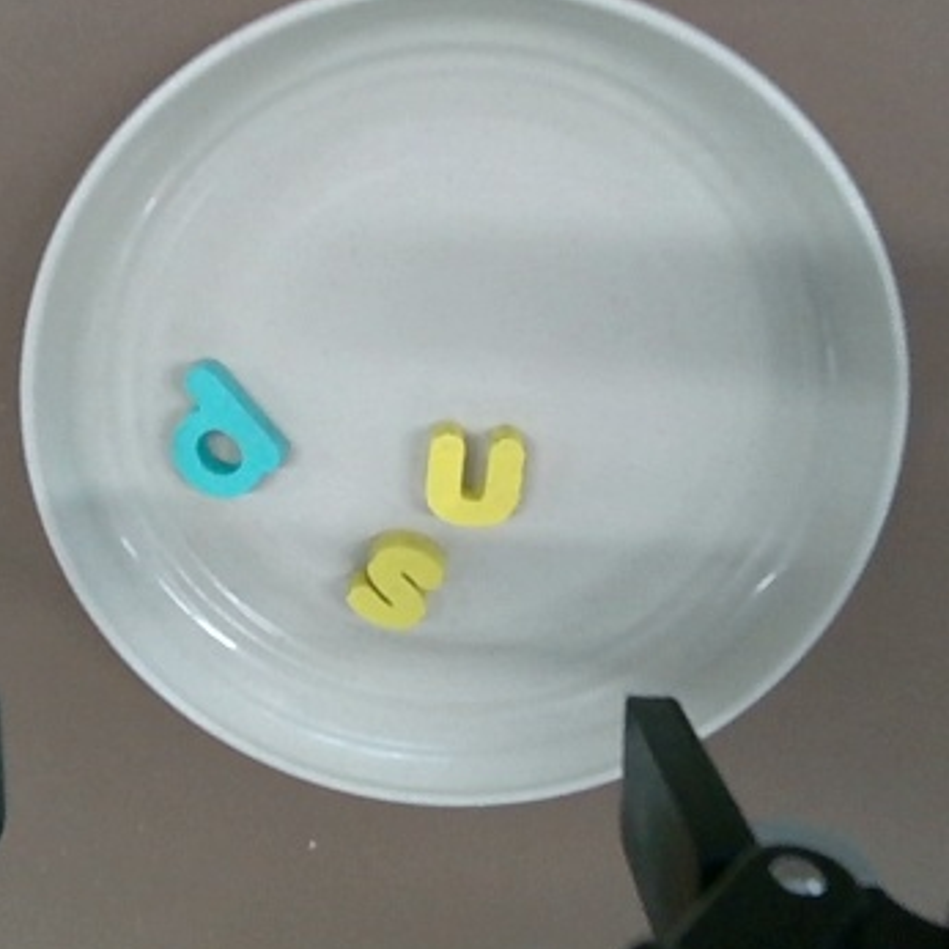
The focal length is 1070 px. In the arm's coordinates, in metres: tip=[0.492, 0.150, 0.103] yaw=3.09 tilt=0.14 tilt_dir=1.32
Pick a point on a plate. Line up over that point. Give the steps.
Plate: pixel (478, 204)
Where the gripper would land: (353, 473)
Error right in the picture ~ 0.030 m
Error up in the picture ~ 0.067 m
Picture right, in the arm's axes = (cos(yaw), sin(yaw)) = (cos(3.09), sin(3.09)) = (-0.999, 0.052)
Picture up, in the arm's axes = (-sin(yaw), cos(yaw)) = (-0.052, -0.999)
Move = error right * picture right + error up * picture up = 0.030 * (-0.999, 0.052) + 0.067 * (-0.052, -0.999) = (-0.033, -0.065) m
Target = tip + move = (0.492, 0.150) + (-0.033, -0.065) = (0.459, 0.085) m
Length of the move = sqrt((-0.033)**2 + (-0.065)**2) = 0.073 m
Lined up before the move (within 0.02 m)? 0.073 >= 0.02, so no
